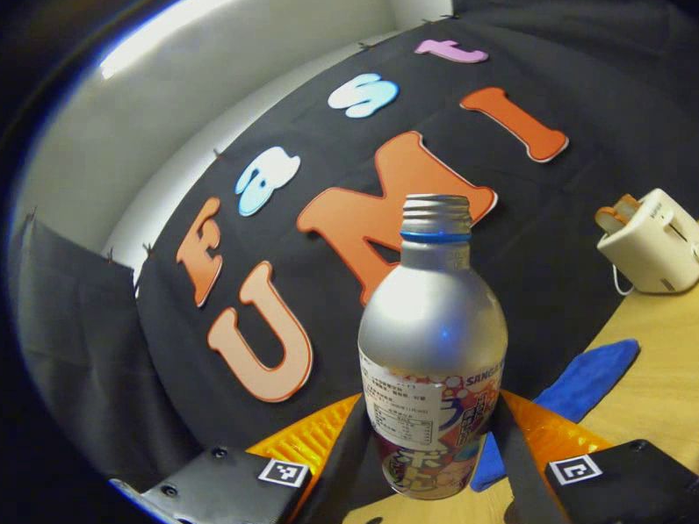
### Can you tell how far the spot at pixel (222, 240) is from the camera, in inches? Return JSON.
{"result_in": 21.7}

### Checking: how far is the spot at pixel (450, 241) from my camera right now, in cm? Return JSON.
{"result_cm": 8.8}

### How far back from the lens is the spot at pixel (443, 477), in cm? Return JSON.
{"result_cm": 8.9}

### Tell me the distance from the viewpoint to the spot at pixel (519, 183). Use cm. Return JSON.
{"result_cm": 37.2}

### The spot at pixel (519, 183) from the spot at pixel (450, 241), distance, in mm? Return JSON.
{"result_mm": 391}

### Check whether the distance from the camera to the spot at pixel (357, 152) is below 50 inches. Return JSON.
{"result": true}

